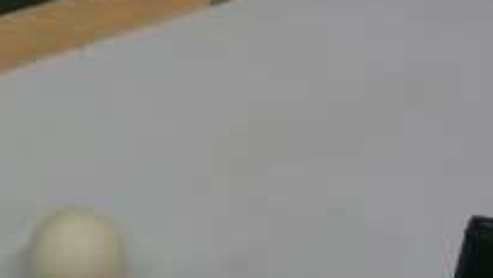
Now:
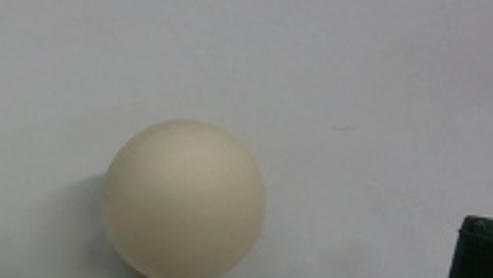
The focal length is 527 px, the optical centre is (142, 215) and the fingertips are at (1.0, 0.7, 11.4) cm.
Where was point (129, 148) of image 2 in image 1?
[40, 228]
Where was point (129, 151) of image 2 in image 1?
[40, 230]
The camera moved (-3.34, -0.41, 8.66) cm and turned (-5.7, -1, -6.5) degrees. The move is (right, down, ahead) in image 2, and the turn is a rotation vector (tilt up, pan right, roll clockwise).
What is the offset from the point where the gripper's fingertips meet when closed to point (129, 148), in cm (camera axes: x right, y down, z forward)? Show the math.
Match in image 1: (40, 228)
Lens distortion: small
Corrected for the turn = (40, 228) rotated by (5.7, 1, 6.5) degrees = (51, 165)
Parallax in x = 51 − 129 = -78 px
Pixels from centre = 51 − 142 = -91 px
Depth = (focal length × move right − pixels from centre × move ahead) / parallax = (527 × (-3.34) − (-91) × 8.66) / (-78) = (-1760.18 − (-788.06)) / (-78) = -972.12 / (-78) = 12.5 cm
Right of the camera = (x − centre x) × depth / focal length = (129 − 142) × 12.5 / 527 = -0.3 cm
Down from the camera = (y − centre y) × depth / focal length = (148 − 215) × 12.5 / 527 = -1.6 cm
From the fingertips = (right, down, depth) − fingertips = (-0.3, -1.6, 12.5) − (1.0, 0.7, 11.4) = (-1.3, -2.3, 1.1) cm
Between the fingers? no
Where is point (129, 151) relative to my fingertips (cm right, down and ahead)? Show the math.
Match in image 1: (40, 230)
Lens distortion: small
Corrected for the turn = (40, 230) rotated by (5.7, 1, 6.5) degrees = (51, 167)
Parallax in x = 51 − 129 = -78 px
Pixels from centre = 51 − 142 = -91 px
Depth = (focal length × move right − pixels from centre × move ahead) / parallax = (527 × (-3.34) − (-91) × 8.66) / (-78) = (-1760.18 − (-788.06)) / (-78) = -972.12 / (-78) = 12.5 cm
Right of the camera = (x − centre x) × depth / focal length = (129 − 142) × 12.5 / 527 = -0.3 cm
Down from the camera = (y − centre y) × depth / focal length = (151 − 215) × 12.5 / 527 = -1.5 cm
From the fingertips = (right, down, depth) − fingertips = (-0.3, -1.5, 12.5) − (1.0, 0.7, 11.4) = (-1.3, -2.2, 1.1) cm
Between the fingers? no
